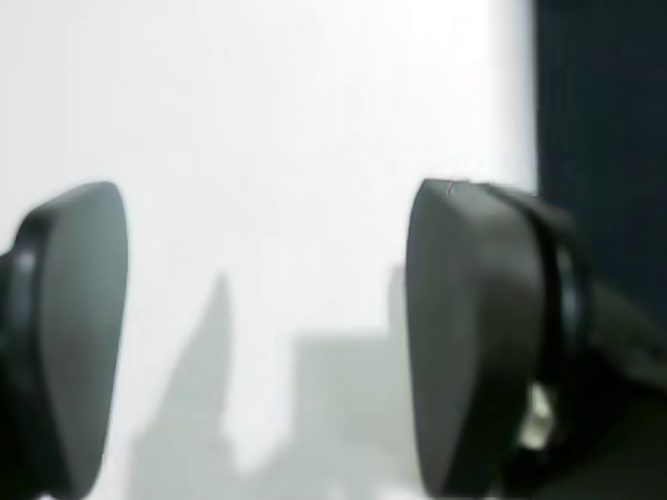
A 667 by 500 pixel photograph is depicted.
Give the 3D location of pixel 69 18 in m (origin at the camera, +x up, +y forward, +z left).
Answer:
(0.077, 0.245, 0.089)

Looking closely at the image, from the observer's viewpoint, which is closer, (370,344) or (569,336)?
(569,336)

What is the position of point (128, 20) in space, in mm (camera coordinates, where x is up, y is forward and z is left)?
(74, 238, 67)

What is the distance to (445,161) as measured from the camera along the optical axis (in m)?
0.202

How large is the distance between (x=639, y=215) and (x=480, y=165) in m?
0.041

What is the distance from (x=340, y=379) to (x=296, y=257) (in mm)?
37

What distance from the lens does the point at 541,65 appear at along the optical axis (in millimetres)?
197

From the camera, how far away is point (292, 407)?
20.8 cm

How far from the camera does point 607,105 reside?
0.628ft

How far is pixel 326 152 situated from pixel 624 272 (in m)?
0.086

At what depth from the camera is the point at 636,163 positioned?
188mm

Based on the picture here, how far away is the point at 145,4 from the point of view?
0.775ft

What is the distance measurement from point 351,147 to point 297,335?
0.056m

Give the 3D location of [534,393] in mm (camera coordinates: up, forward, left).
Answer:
(-15, 78, -21)

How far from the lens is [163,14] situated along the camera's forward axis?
0.234 metres

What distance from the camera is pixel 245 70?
0.223 meters

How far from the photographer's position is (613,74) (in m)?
0.192

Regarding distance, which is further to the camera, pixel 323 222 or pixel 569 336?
pixel 323 222

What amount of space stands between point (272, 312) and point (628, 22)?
12.0 cm

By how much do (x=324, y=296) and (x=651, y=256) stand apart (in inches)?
3.33

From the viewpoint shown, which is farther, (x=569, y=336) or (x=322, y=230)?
(x=322, y=230)
